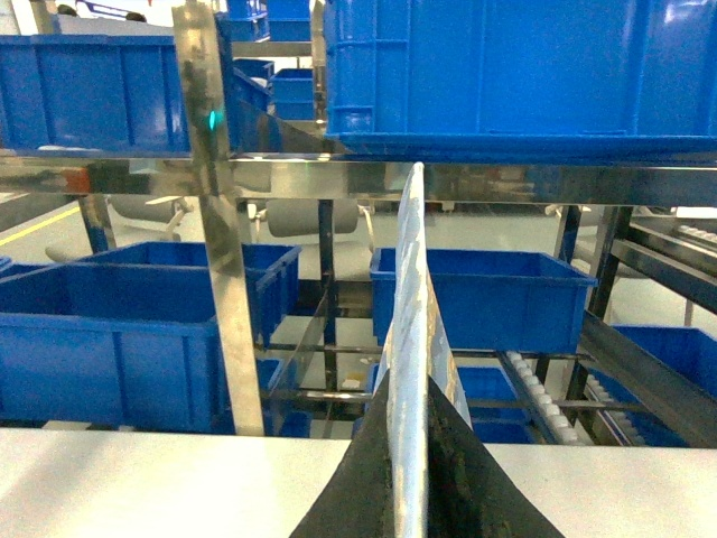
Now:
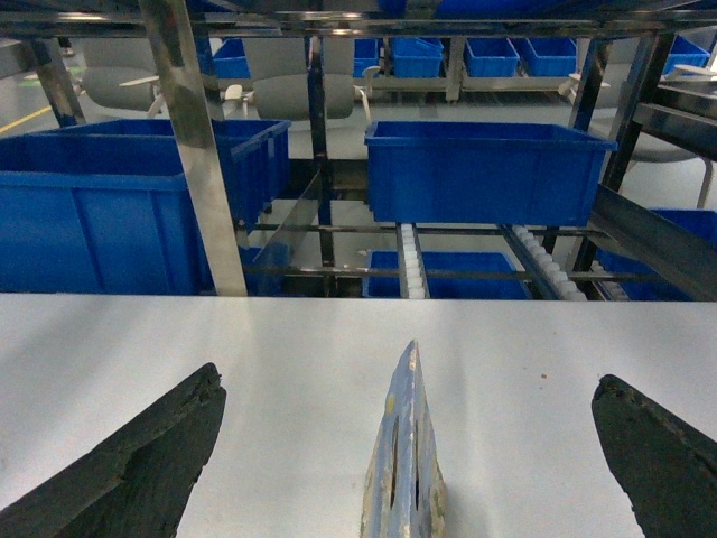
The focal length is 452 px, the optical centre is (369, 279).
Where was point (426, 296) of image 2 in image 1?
hidden
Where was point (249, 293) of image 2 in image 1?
[265, 432]
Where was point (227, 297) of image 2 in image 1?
[246, 437]
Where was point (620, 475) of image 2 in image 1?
on the gripper
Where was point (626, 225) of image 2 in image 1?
[613, 354]
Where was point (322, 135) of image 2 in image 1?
[329, 255]
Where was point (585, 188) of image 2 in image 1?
[572, 319]
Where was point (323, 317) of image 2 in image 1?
[333, 461]
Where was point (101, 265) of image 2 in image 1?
[128, 399]
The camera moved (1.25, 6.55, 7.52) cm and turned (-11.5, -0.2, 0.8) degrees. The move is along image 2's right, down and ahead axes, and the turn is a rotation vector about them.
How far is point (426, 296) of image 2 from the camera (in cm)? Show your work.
Match in image 1: hidden, so can't triangulate
Estimated depth ≈ 66.3 cm
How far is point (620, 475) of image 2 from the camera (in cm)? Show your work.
Match in image 1: it moves with the camera, so can't triangulate
Estimated depth ≈ 9.3 cm
